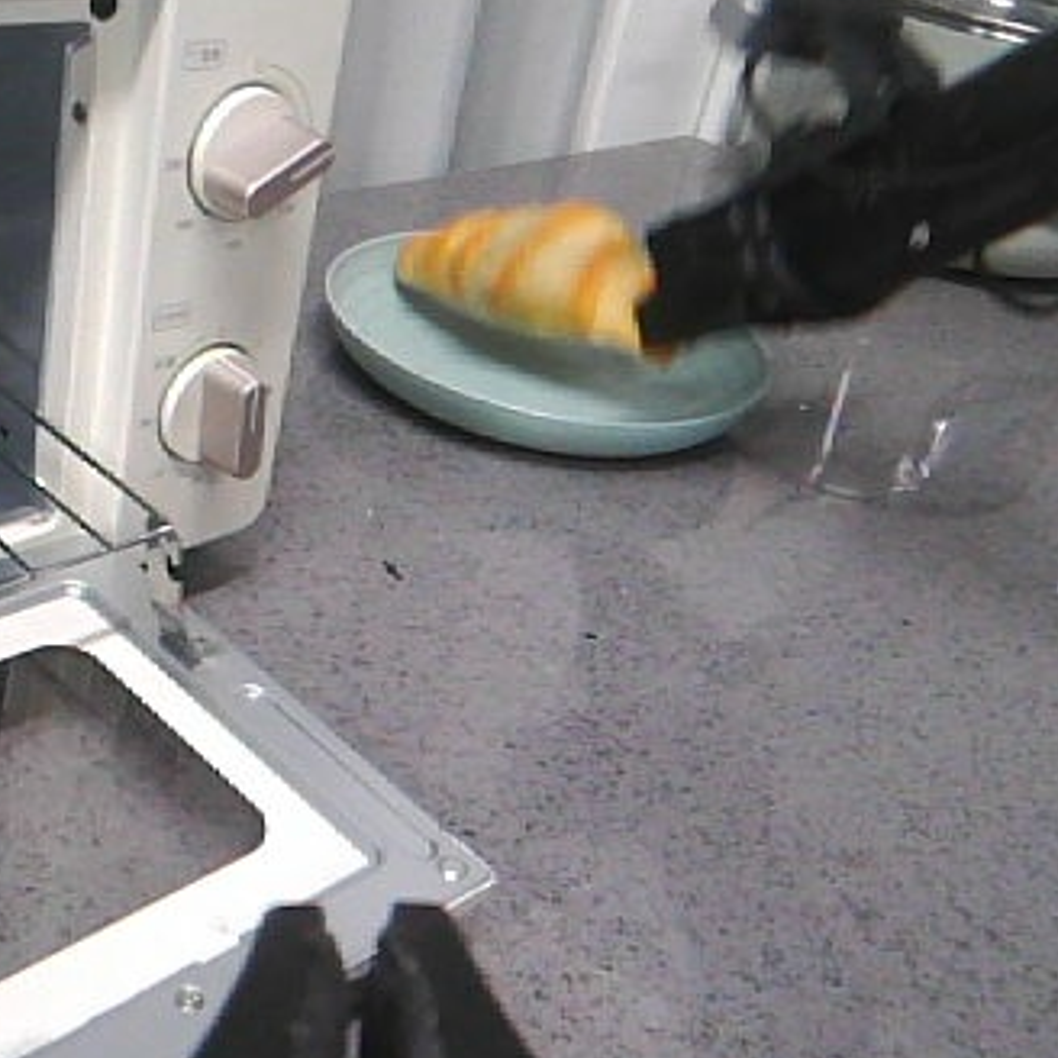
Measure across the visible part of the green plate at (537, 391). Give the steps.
Physical span ≈ 17.8 cm
Opposite edges: (329, 303), (732, 418)
Apparent span = √((732 − 329)² + (418 − 303)²) = 419 px
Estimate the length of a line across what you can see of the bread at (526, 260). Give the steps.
Physical span ≈ 5.1 cm
Opposite edges: (514, 326), (537, 209)
Apparent span = √((537 − 514)² + (326 − 209)²) = 119 px
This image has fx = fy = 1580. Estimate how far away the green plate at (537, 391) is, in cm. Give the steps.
Depth = focal length × physical span ÷ apparent span = 1580 × 17.8 ÷ 419 = 67.1 cm
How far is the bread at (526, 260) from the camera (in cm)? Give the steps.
Depth = focal length × physical span ÷ apparent span = 1580 × 5.1 ÷ 119 = 67.7 cm
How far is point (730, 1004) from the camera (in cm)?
39.8
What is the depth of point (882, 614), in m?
0.570
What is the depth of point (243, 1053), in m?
0.089
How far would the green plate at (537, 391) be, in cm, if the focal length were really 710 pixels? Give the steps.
Depth = focal length × physical span ÷ apparent span = 710 × 17.8 ÷ 419 = 30.2 cm
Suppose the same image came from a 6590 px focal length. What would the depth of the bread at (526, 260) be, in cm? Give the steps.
Depth = focal length × physical span ÷ apparent span = 6590 × 5.1 ÷ 119 = 282.4 cm
